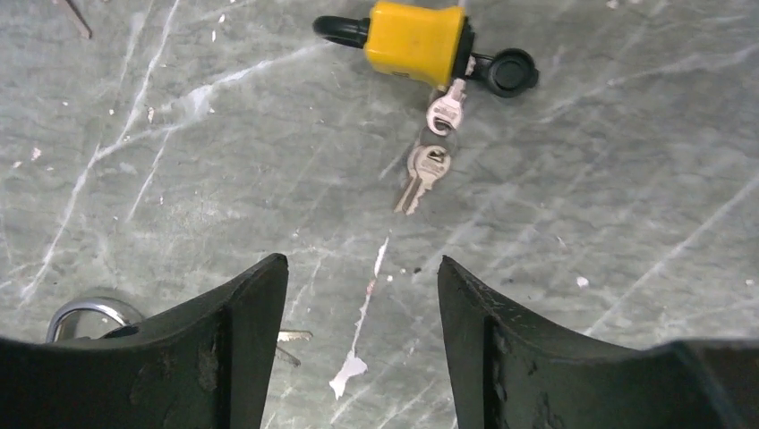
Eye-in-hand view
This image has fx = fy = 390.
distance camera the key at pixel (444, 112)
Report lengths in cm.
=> 19.3 centimetres
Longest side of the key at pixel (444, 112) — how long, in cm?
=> 2.4 centimetres
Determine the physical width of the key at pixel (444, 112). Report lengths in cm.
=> 1.5 centimetres
